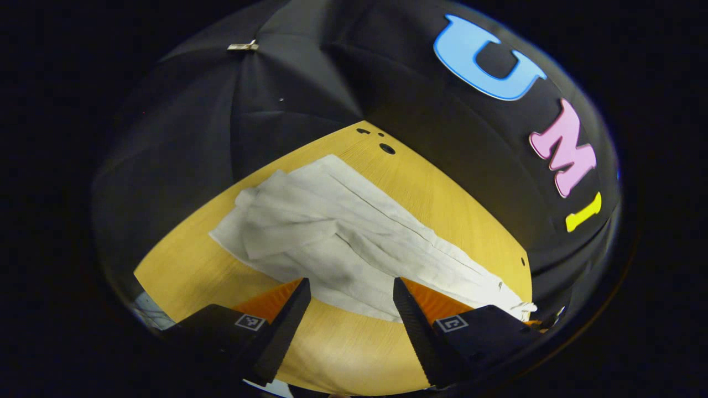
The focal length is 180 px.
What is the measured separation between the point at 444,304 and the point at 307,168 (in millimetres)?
278

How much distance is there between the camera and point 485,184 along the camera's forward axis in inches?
19.88

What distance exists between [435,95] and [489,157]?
0.895 ft

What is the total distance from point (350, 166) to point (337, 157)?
34 millimetres

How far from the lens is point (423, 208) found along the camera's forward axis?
377mm

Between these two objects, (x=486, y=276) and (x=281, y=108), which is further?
(x=281, y=108)

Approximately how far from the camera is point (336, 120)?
59.4 cm

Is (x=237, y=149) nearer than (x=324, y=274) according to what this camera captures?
No

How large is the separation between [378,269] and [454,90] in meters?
0.50

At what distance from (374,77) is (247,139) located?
0.46 m

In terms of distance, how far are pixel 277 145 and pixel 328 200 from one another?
45.3cm

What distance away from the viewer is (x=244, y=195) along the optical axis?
0.19 meters

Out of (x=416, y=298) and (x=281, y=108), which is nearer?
(x=416, y=298)

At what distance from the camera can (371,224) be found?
261 mm

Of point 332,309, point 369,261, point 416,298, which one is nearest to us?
point 416,298

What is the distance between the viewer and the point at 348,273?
0.623 feet

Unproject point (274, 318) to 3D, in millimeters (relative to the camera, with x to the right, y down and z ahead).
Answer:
(-43, 71, 68)

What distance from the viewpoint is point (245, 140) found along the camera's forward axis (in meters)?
0.47

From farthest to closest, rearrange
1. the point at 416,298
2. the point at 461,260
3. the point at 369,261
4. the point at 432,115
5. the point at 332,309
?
the point at 432,115, the point at 461,260, the point at 369,261, the point at 332,309, the point at 416,298

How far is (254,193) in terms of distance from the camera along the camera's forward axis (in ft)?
0.65

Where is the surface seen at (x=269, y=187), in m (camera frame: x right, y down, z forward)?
(-0.113, -0.023, 0.216)

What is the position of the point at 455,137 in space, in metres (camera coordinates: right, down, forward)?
(0.314, -0.228, 0.447)

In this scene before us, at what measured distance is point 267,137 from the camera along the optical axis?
522 millimetres
